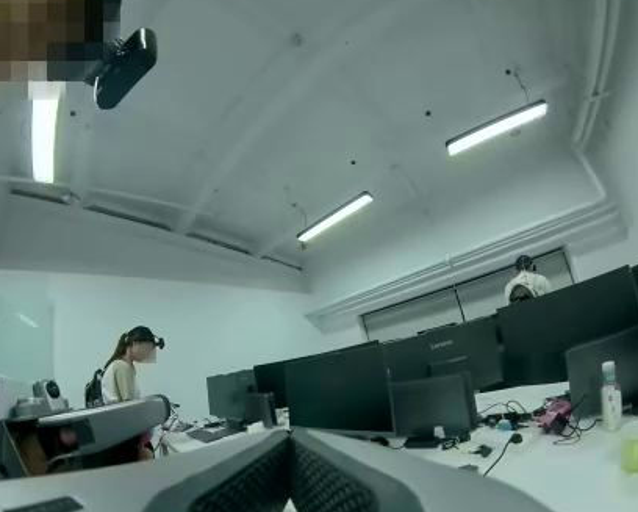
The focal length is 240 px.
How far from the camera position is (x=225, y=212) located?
11.214 ft

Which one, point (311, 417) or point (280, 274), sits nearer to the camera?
point (311, 417)

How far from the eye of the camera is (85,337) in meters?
1.65

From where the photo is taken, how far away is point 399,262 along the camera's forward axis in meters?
3.84

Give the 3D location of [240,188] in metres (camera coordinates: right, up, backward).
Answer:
(-1.042, 0.934, -3.114)

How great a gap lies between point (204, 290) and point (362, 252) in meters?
2.74

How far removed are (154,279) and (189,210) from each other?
3.297 feet

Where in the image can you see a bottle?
(610,395)

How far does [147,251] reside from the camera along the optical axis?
2.75m

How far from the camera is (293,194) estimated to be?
11.320ft

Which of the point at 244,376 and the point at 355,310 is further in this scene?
the point at 355,310

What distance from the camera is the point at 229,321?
3.10 metres

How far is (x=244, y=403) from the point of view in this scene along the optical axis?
1459mm

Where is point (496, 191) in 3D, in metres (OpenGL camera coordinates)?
(2.553, 1.020, -3.109)

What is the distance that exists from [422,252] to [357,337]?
6.151 feet

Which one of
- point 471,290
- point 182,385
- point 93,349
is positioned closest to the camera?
point 93,349

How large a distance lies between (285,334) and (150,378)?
2210mm

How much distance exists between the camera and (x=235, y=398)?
1.26m
